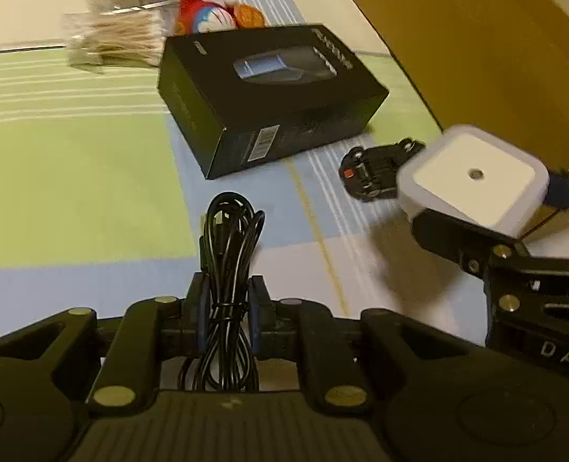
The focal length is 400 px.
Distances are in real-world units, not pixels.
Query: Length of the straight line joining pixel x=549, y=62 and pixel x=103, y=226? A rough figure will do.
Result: Around 0.29 m.
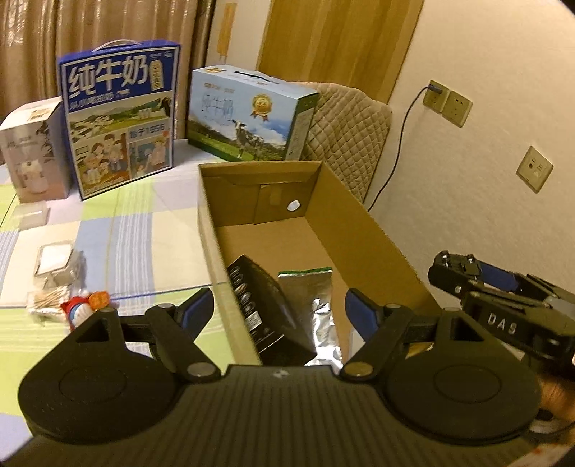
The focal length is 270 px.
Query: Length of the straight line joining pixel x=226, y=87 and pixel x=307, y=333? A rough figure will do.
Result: Around 0.49 m.
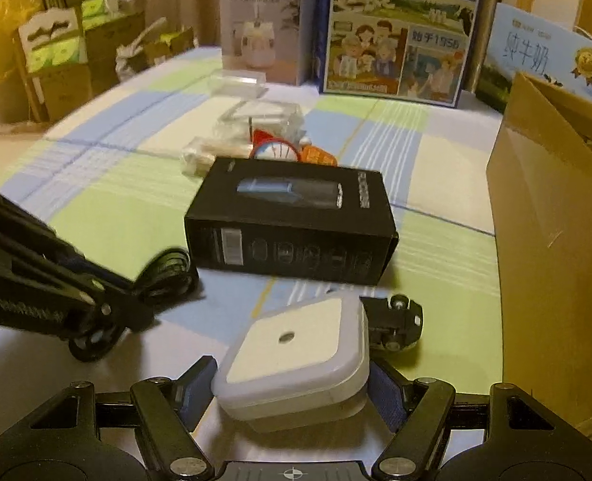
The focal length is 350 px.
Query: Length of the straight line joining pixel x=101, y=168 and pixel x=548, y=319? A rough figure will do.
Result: Around 0.39 m.
